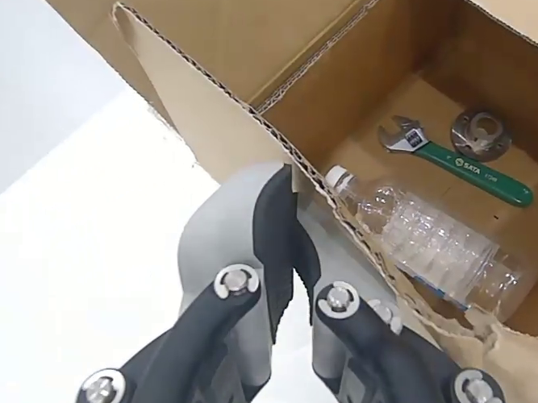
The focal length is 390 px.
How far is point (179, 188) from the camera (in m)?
0.414
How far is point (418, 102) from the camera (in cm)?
39.5
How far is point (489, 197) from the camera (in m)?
0.358
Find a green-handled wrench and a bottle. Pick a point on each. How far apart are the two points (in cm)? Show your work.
Green-handled wrench: pixel (408, 139), depth: about 38.1 cm
Bottle: pixel (444, 255), depth: about 31.7 cm
Gap across the image: about 10.6 cm
Depth gap = 38.1 - 31.7 = 6.4 cm
Straight-line distance = sqrt(gap across the image^2 + depth gap^2) = sqrt(10.6^2 + 6.4^2) = 12.4 cm
